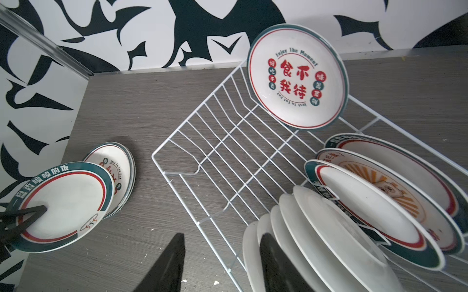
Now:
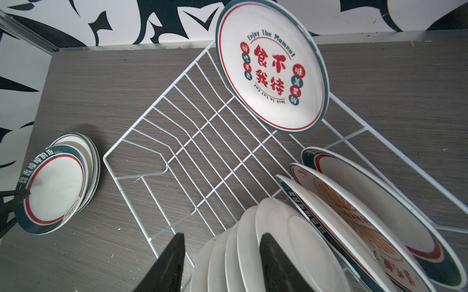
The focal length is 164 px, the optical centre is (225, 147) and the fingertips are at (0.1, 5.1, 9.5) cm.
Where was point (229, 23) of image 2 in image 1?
[261, 45]
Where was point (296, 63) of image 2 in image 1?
[318, 70]
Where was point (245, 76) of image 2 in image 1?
[269, 87]
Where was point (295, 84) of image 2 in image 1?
[316, 88]
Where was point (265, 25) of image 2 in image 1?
[293, 44]
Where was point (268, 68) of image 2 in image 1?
[292, 77]
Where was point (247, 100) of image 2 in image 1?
[270, 106]
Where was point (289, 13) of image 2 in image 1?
[316, 33]
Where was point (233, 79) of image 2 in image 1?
[258, 90]
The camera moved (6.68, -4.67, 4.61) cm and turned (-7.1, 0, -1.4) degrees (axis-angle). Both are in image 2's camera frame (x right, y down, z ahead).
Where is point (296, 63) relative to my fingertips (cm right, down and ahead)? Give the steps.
Same point in image 1: (318, 70)
Lens distortion: small
With the camera's turn undone = (318, 70) rotated by (7.1, 0, 1.4) degrees = (327, 46)
Disparity in x = 327 − 296 = 31 px
Pixels from centre = 327 − 225 = 102 px
Depth = (focal length × move right − pixels from centre × move ahead) ÷ disparity = (164 × 6.68 − 102 × 4.61) ÷ 31 = (1095.52 − 470.22) ÷ 31 = 625.3 ÷ 31 = 20.2 cm
Right of the camera ≈ 8.8 cm
Down from the camera ≈ -9.8 cm
From the fingertips = (right, down, depth) − fingertips = (8.8, -9.8, 20.2) − (0.1, 5.1, 9.5) = (8.7, -14.9, 10.7) cm
Between the fingers? no
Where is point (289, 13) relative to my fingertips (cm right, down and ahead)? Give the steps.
Same point in image 1: (316, 33)
Lens distortion: small
With the camera's turn undone = (316, 33) rotated by (7.1, 0, 1.4) degrees = (329, 2)
Disparity in x = 329 − 289 = 40 px
Pixels from centre = 329 − 225 = 104 px
Depth = (focal length × move right − pixels from centre × move ahead) ÷ disparity = (164 × 6.68 − 104 × 4.61) ÷ 40 = (1095.52 − 479.44) ÷ 40 = 616.08 ÷ 40 = 15.4 cm
Right of the camera ≈ 6.1 cm
Down from the camera ≈ -11.8 cm
From the fingertips = (right, down, depth) − fingertips = (6.1, -11.8, 15.4) − (0.1, 5.1, 9.5) = (6.0, -16.9, 5.9) cm
Between the fingers? no
